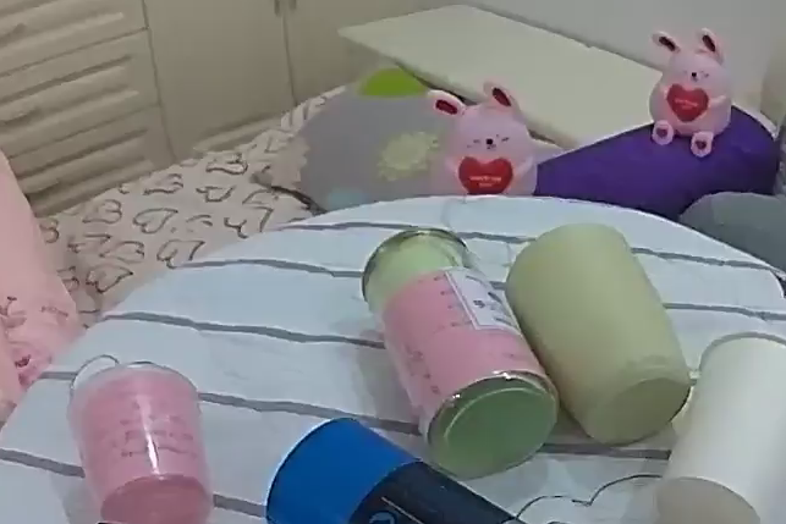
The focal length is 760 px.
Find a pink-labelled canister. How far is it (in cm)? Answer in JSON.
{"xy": [473, 376], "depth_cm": 33.3}
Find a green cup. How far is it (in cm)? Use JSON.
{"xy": [595, 321], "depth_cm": 37.0}
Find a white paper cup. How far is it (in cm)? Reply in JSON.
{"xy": [765, 398], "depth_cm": 32.0}
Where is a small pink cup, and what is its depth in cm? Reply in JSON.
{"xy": [133, 415], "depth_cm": 32.1}
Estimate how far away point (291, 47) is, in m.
2.018
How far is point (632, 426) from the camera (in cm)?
36.8
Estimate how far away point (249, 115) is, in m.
2.045
